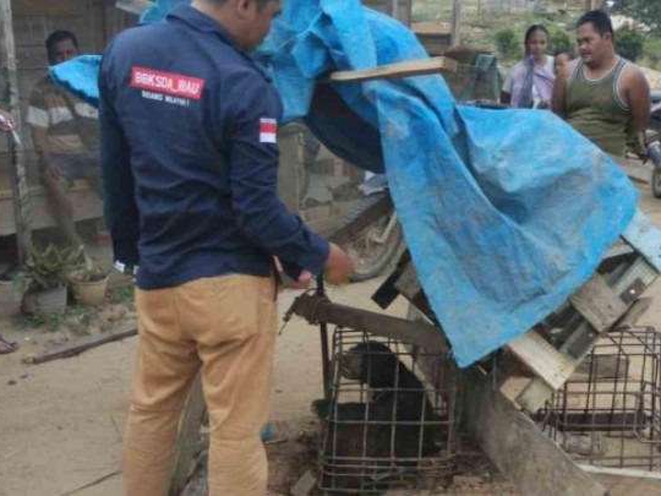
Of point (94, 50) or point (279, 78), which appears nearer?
point (279, 78)

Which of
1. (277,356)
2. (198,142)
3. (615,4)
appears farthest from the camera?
(615,4)

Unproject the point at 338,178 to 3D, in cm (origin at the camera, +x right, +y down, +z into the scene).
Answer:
(6, -53, 732)

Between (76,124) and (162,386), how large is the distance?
3639 millimetres

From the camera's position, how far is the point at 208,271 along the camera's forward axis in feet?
8.74

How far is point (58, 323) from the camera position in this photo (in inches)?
227

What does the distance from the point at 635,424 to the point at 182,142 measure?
230 centimetres

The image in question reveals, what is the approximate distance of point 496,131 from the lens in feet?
10.2

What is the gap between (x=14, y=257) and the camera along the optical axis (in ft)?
22.9

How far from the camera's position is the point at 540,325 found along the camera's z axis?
10.5ft

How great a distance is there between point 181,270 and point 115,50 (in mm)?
640

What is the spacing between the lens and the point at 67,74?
134 inches

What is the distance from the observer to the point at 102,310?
6058 mm

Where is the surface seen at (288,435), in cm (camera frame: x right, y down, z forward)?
(-18, 79, 407)

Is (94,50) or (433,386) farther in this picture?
(94,50)

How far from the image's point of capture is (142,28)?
2.66 m

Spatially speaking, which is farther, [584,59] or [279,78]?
[584,59]

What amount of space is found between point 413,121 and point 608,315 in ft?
2.84

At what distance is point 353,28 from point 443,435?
5.33 ft

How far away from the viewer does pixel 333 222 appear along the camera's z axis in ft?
24.1

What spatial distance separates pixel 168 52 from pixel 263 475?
1.24m

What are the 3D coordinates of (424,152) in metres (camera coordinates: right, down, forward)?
(0.28, -0.29, 2.91)

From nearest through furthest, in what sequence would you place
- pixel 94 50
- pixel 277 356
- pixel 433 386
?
pixel 433 386 < pixel 277 356 < pixel 94 50
